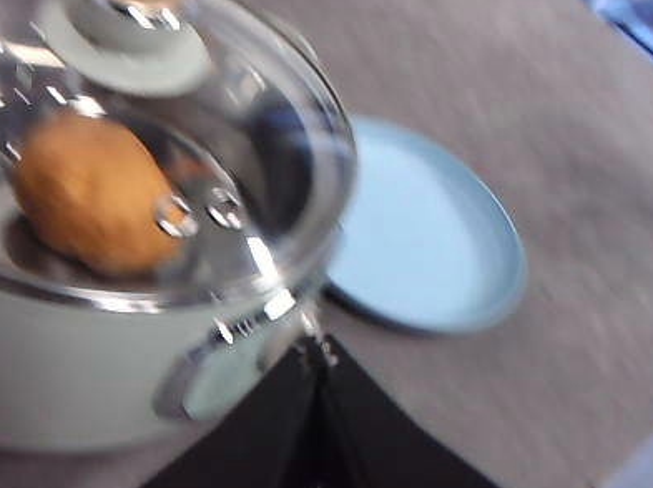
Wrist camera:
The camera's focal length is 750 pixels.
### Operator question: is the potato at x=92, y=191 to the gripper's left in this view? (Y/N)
Y

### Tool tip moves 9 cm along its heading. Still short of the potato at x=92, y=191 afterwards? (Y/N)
Y

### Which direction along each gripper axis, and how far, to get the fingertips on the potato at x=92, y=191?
10.2 cm left, then 4.2 cm down, then 21.0 cm forward

